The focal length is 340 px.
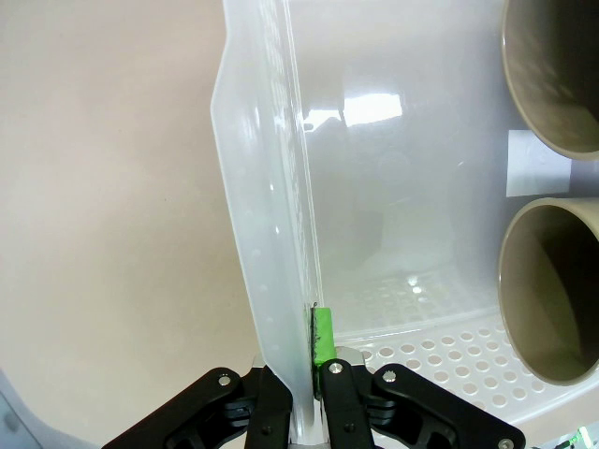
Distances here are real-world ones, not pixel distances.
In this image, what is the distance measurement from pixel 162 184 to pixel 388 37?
15.7 cm

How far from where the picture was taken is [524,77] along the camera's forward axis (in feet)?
0.483

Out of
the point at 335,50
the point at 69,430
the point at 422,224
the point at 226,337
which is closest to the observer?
the point at 335,50

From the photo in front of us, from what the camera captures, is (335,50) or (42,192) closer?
(335,50)

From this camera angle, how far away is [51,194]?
209 mm

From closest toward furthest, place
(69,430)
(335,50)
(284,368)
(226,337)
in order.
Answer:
(284,368), (335,50), (226,337), (69,430)

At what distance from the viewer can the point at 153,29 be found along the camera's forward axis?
0.161m

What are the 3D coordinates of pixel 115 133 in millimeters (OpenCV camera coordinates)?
(-116, -61, 187)

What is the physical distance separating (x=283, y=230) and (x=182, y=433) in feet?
0.198

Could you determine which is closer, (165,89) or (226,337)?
(165,89)

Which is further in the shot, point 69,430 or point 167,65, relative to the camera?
point 69,430

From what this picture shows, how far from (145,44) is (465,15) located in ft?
0.603

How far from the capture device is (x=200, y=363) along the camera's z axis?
0.808 feet

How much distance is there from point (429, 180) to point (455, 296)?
0.090m

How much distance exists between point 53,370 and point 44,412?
157 millimetres

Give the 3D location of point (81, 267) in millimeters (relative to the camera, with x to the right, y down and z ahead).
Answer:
(-172, 30, 229)

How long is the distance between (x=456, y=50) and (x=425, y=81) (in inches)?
1.07

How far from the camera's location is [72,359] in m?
0.275

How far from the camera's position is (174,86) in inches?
6.82

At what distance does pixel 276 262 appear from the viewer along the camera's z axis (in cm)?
8.7

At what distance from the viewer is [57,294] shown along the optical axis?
0.245 metres

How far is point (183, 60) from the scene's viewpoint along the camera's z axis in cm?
16.7

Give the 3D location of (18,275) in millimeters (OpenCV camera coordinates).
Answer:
(-273, 45, 246)
